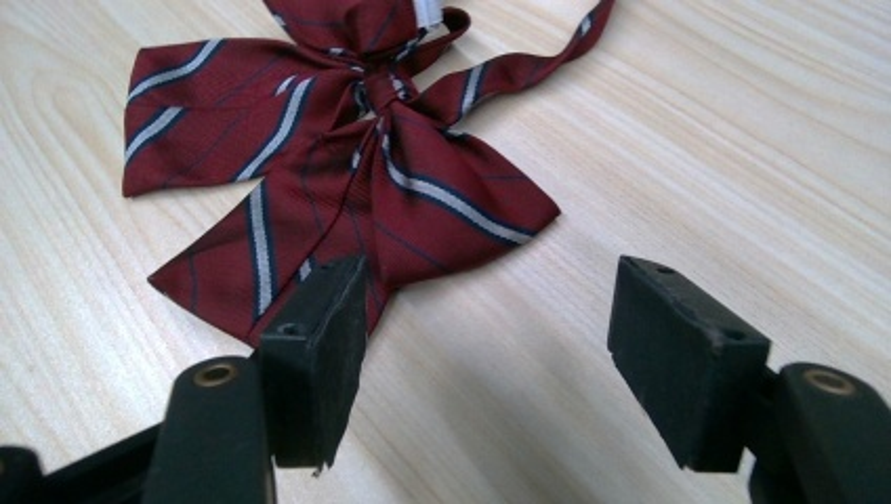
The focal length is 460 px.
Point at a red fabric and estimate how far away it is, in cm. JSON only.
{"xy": [394, 190], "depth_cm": 13.9}
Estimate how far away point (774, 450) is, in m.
0.062
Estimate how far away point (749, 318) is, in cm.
13.0
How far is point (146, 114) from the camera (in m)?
0.157
